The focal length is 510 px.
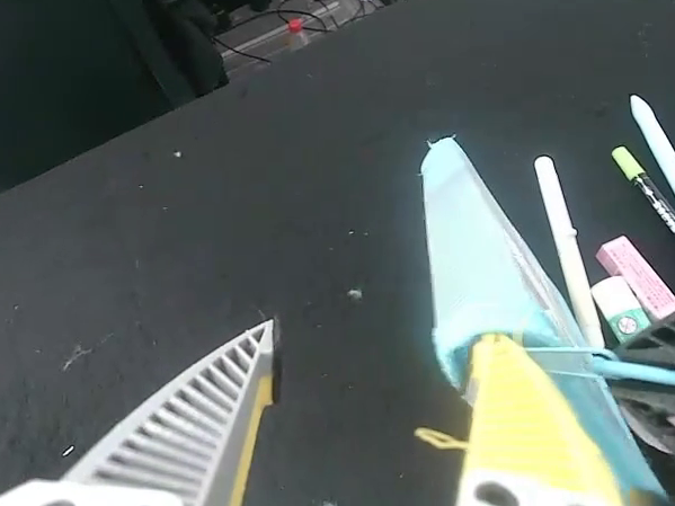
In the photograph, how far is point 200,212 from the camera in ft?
1.425

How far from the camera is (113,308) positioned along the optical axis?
0.410m

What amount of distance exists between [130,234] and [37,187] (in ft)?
0.448

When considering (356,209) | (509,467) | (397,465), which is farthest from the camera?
(356,209)

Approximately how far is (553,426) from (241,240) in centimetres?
34.0

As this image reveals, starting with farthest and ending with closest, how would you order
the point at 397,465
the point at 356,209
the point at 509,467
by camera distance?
the point at 356,209 → the point at 397,465 → the point at 509,467

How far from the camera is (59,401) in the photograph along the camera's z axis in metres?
0.382

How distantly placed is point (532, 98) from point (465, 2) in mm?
133

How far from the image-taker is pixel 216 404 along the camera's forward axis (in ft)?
0.339

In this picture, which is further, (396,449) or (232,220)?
(232,220)

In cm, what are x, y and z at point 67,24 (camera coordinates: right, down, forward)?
(-31.9, -27.0, 59.9)

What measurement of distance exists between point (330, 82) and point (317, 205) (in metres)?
0.133

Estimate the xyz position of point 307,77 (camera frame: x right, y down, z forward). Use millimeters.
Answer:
(-29, -165, 481)

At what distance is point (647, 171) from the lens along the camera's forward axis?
360 millimetres

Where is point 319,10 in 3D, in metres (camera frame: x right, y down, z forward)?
(-0.055, -0.739, 1.563)

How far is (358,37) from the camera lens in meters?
0.489

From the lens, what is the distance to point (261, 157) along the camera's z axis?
0.448 m

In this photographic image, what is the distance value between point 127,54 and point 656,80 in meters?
0.596

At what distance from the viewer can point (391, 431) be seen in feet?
1.055

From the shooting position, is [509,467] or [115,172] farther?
[115,172]

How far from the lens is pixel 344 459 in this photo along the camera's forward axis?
12.60 inches

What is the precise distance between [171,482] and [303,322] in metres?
0.284
